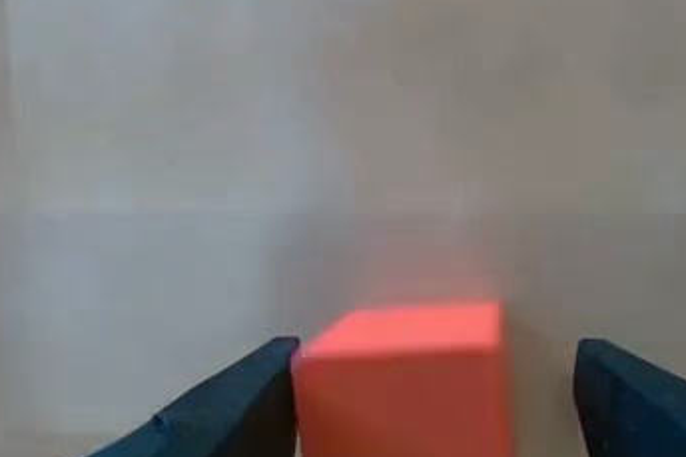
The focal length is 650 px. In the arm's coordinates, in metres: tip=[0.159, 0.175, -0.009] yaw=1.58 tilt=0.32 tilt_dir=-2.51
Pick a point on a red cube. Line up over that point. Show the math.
Red cube: at (407, 424)
Spot straight below the gripper: (451, 371)
Error right in the picture ~ -0.004 m
Error up in the picture ~ -0.002 m
Picture right, in the arm's axes = (cos(yaw), sin(yaw)) = (cos(1.58), sin(1.58)) = (-0.009, 1.000)
Picture up, in the arm's axes = (-sin(yaw), cos(yaw)) = (-1.000, -0.009)
Move = error right * picture right + error up * picture up = -0.004 * (-0.009, 1.000) + (-0.002) * (-1.000, -0.009) = (0.002, -0.004) m
Goal = tip + move = (0.159, 0.175) + (0.002, -0.004) = (0.161, 0.171) m
Length of the move = sqrt(0.002**2 + (-0.004)**2) = 0.004 m
Lined up before moving (within 0.02 m)? 0.004 < 0.02, so yes
